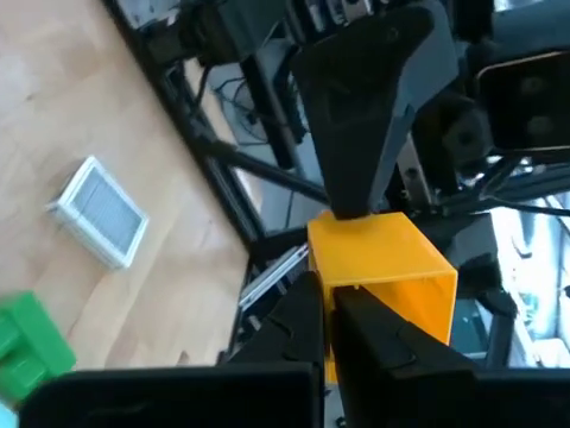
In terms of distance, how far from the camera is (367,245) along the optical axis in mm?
105

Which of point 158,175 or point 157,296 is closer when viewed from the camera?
point 157,296

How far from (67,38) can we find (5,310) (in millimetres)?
280

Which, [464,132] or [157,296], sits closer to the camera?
[464,132]

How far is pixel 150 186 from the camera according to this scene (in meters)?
0.458

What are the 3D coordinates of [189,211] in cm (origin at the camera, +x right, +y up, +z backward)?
(-13.1, 0.4, -53.0)

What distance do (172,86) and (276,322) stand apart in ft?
1.698

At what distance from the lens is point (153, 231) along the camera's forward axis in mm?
445

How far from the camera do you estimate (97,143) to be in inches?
15.46

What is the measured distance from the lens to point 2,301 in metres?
0.260

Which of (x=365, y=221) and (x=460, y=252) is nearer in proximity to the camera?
(x=365, y=221)

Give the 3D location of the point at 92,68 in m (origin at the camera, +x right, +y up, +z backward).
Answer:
(-0.206, 0.155, -0.409)

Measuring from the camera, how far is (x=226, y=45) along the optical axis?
0.482 metres

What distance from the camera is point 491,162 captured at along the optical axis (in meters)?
0.192

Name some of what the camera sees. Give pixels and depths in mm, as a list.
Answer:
- block (382,272): 93 mm

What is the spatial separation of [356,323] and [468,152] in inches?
5.36

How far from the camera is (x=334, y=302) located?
8.8 cm

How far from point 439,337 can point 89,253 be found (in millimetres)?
332
